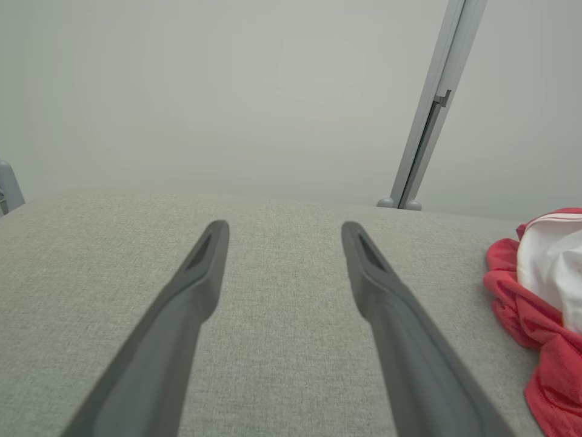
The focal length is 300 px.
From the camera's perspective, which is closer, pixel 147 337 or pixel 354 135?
pixel 147 337

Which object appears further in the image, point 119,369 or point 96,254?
point 96,254

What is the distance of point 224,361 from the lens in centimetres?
20.7

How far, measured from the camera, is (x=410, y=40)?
54.9 centimetres

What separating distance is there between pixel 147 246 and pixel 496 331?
333 mm

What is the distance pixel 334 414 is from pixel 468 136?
0.663 m

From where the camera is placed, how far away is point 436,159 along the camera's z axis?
0.677 metres

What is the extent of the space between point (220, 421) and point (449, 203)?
28.69 inches

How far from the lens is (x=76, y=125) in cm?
65.6

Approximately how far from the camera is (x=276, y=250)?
12.41 inches

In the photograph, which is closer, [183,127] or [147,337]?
[147,337]

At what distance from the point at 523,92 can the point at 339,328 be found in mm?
665

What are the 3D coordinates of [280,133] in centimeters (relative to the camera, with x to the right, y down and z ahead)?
(-2.3, -18.8, 65.4)

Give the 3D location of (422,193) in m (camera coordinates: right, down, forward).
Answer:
(0.325, -0.060, 0.726)

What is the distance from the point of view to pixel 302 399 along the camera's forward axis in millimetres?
190

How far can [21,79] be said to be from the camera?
604mm

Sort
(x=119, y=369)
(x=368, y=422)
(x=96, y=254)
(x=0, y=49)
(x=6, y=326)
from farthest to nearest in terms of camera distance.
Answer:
(x=0, y=49)
(x=96, y=254)
(x=6, y=326)
(x=368, y=422)
(x=119, y=369)

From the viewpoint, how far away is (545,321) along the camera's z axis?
0.203m

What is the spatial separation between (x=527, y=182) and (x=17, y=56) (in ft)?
3.847

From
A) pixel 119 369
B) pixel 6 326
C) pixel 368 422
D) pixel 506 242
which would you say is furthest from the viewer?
pixel 506 242

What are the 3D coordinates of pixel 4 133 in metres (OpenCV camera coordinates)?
(-0.681, -0.201, 0.672)

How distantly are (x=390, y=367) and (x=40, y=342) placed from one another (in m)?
0.252

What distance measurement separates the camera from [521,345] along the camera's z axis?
0.763 feet
